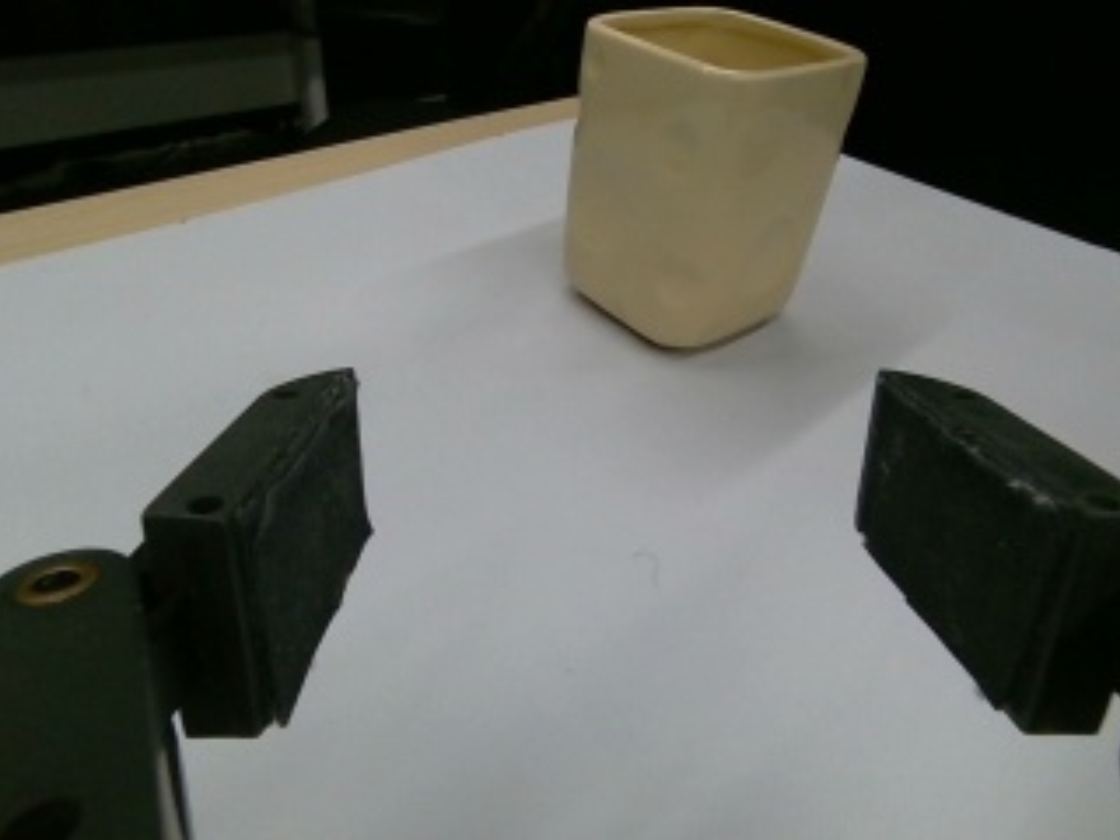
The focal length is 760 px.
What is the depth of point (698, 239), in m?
0.27
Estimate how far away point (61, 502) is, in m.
0.23
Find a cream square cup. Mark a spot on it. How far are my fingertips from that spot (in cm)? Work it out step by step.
Where the fingertips would meet: at (627, 469), depth ≈ 11.4 cm
Cream square cup: at (715, 89), depth ≈ 24.0 cm
Ahead = object depth − fingertip depth = 24.0 − 11.4 = 12.6 cm
Right of the fingertips ≈ 3.9 cm
Down from the fingertips ≈ -11.2 cm
Straight-line distance = √(ahead² + right² + down²) = √(12.6² + 3.9² + (-11.2)²) = 17.3 cm
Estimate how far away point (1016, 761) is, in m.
0.19
